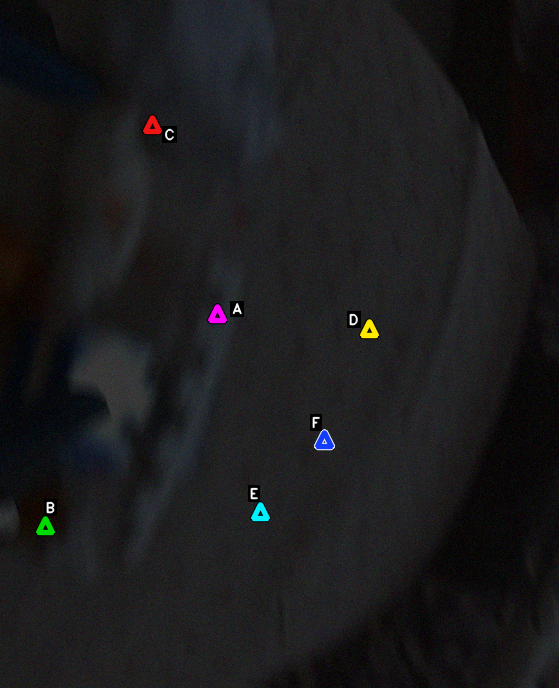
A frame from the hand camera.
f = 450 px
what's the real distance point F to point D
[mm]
approx 80 mm

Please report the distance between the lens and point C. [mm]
179 mm from the camera.

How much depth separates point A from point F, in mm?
Point F is 85 mm farther back.

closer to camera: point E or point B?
Point B, by the look of it.

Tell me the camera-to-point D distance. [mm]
Its depth is about 306 mm.

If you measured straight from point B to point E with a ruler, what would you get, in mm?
They're about 134 mm apart.

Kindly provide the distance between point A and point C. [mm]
That's roughly 92 mm.

